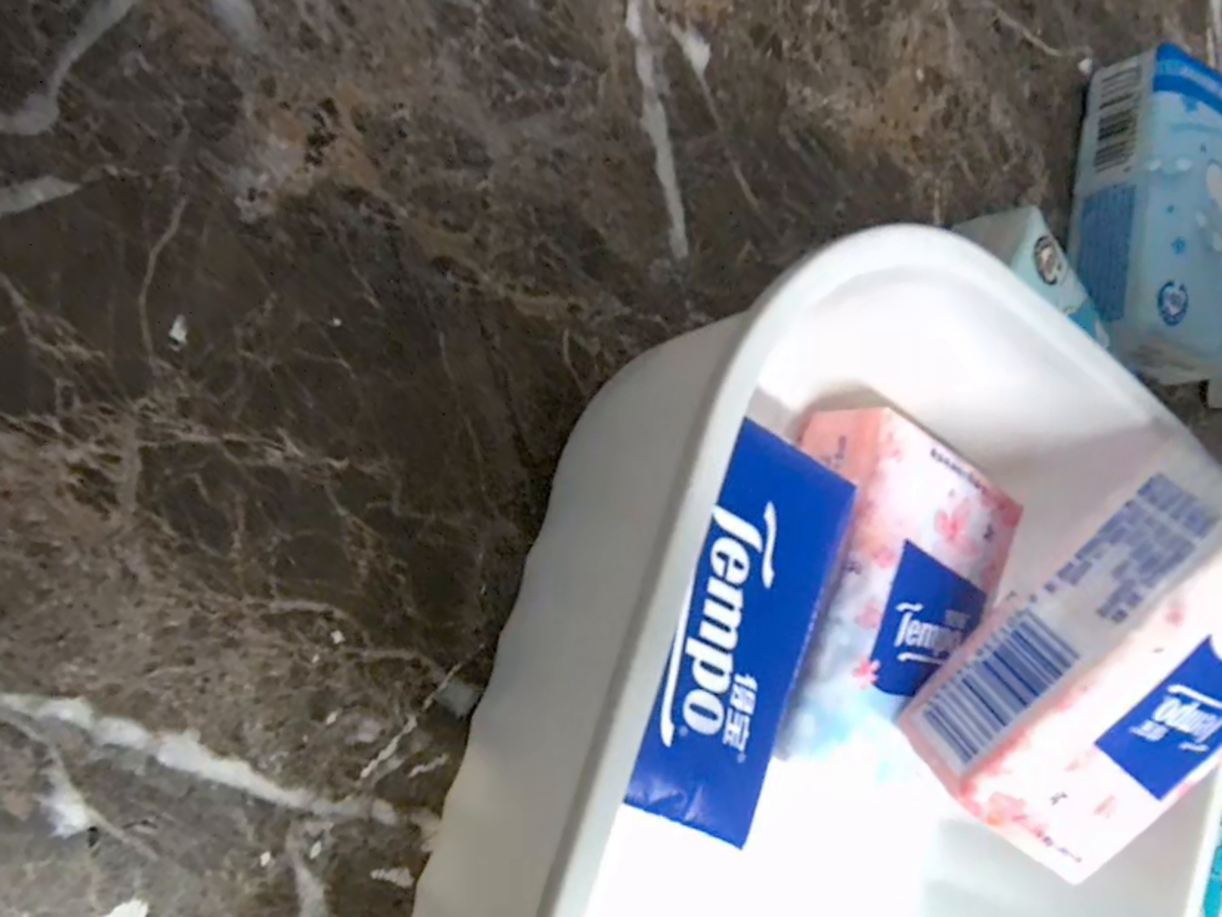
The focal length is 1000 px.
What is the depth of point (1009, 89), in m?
0.266
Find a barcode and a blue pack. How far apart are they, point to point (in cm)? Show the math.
Barcode: at (1018, 667), depth ≈ 19.5 cm
Blue pack: at (771, 545), depth ≈ 18.4 cm
Difference across the image ≈ 5.6 cm
Depth difference = 19.5 − 18.4 = 1.1 cm
Total distance = √(difference across the image² + depth difference²) = √(5.6² + 1.1²) = 5.7 cm
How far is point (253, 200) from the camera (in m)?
0.171
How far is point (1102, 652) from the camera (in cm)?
18.3
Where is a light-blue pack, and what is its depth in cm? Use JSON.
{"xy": [1176, 132], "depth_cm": 26.3}
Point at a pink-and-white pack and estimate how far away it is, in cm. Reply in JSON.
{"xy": [1147, 642], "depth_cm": 18.1}
